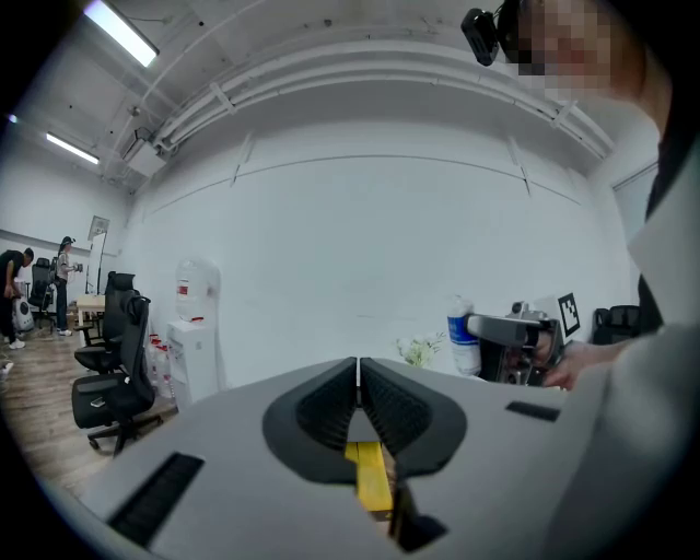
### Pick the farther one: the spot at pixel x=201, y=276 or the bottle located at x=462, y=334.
the spot at pixel x=201, y=276

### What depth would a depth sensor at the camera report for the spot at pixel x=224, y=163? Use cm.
~128.8 cm

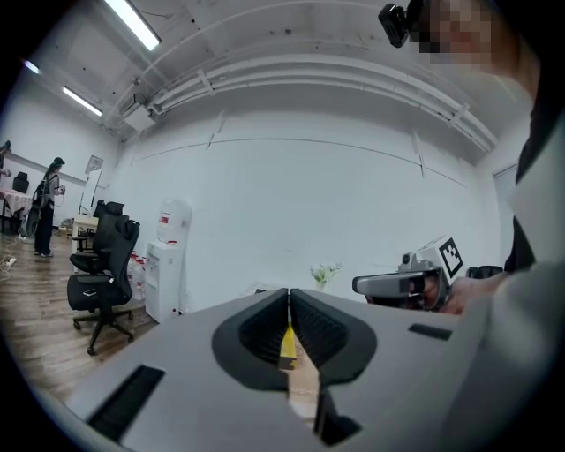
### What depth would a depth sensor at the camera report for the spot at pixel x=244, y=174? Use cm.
~126.3 cm

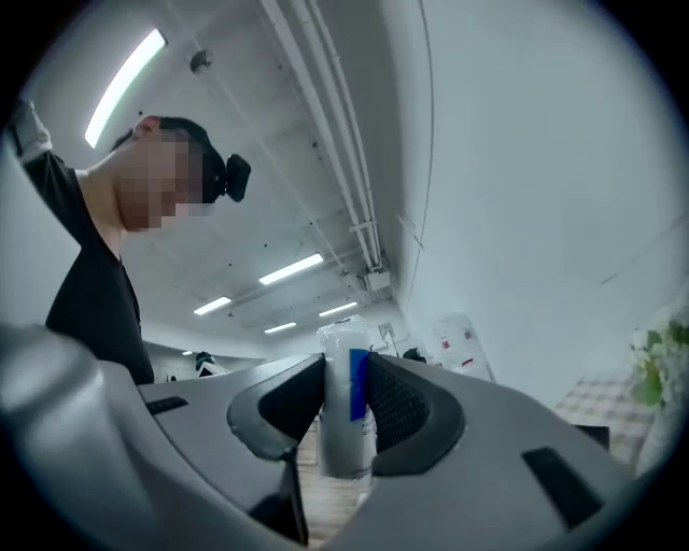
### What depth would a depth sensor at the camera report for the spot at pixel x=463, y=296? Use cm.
~118.0 cm

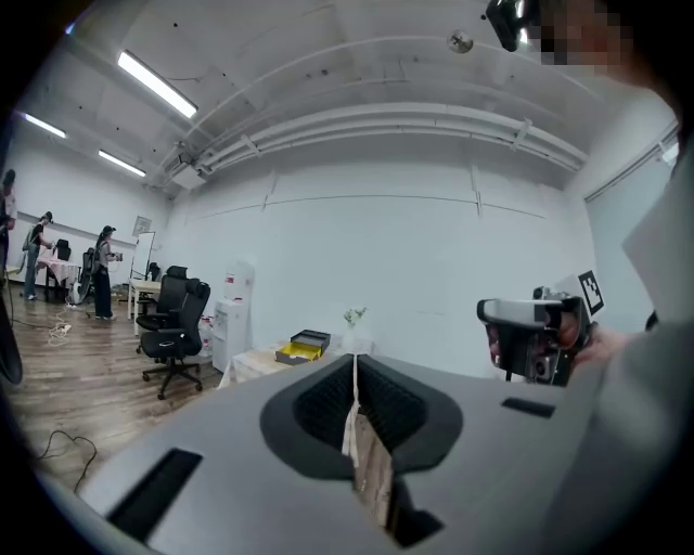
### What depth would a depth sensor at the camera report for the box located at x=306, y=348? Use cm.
~92.7 cm

